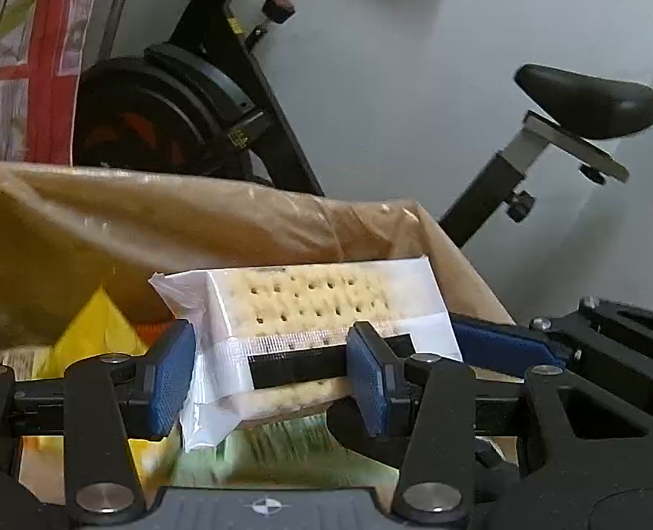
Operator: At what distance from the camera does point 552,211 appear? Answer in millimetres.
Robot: 1127
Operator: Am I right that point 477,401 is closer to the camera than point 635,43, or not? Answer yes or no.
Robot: yes
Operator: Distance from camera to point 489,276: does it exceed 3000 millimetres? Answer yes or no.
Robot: no
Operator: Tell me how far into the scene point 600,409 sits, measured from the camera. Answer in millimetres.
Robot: 86
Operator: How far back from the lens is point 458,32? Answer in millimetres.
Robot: 1014
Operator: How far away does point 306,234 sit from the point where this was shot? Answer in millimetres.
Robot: 345
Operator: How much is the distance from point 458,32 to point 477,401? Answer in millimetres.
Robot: 1061
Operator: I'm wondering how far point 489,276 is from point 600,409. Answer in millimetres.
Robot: 1196
